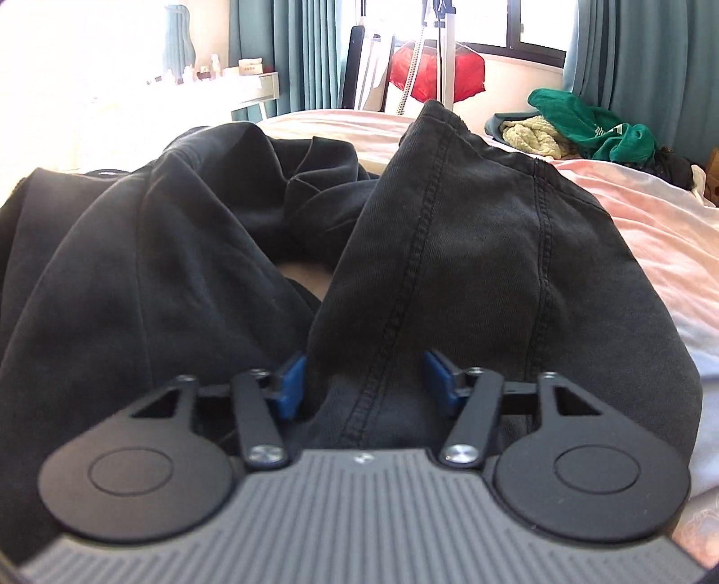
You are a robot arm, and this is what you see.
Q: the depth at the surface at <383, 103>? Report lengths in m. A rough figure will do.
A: 1.20
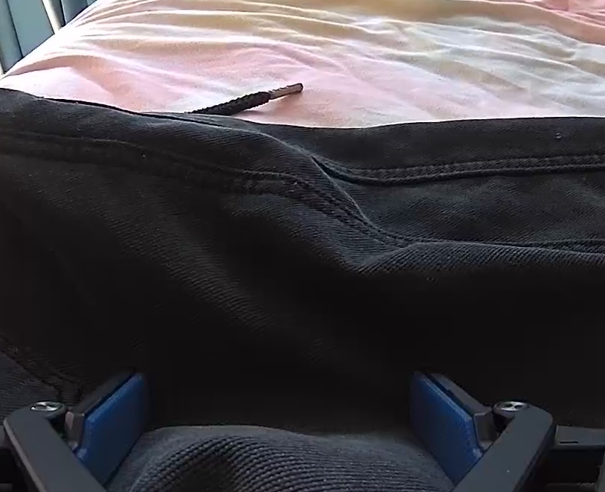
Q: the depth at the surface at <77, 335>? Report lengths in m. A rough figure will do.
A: 0.17
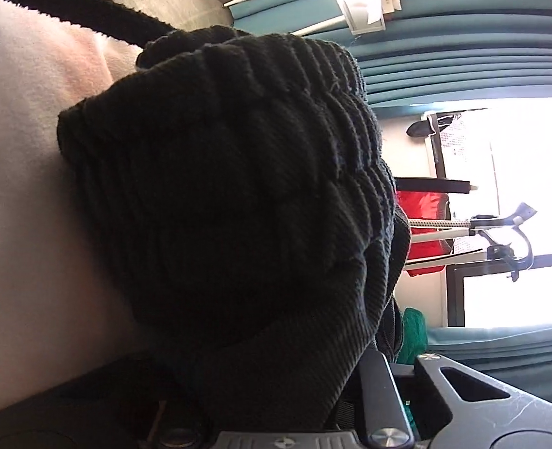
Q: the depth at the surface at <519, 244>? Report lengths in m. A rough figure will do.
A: 1.03
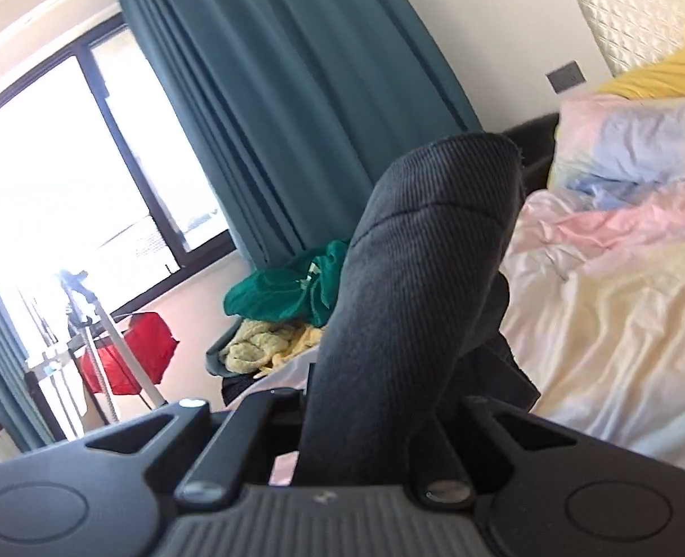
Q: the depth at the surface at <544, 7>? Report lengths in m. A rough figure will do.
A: 1.16
